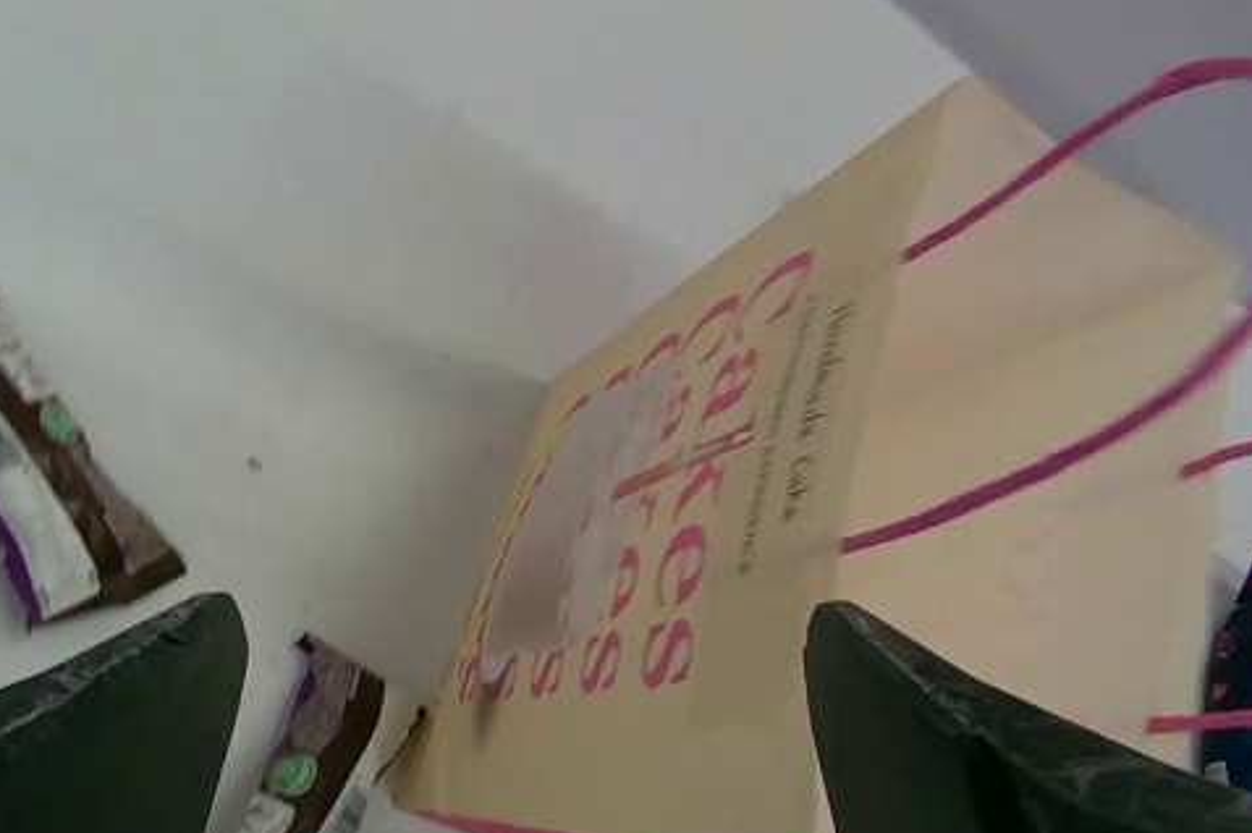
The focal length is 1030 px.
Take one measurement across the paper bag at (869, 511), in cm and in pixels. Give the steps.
Physical size ~ 27.0 cm
Opposite edges: (550, 393), (1206, 636)
Size in pixels = sqrt((1206 - 550)**2 + (636 - 393)**2) = 700 px
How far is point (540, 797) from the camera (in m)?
0.30
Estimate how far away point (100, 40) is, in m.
0.43
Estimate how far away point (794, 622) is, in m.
0.23
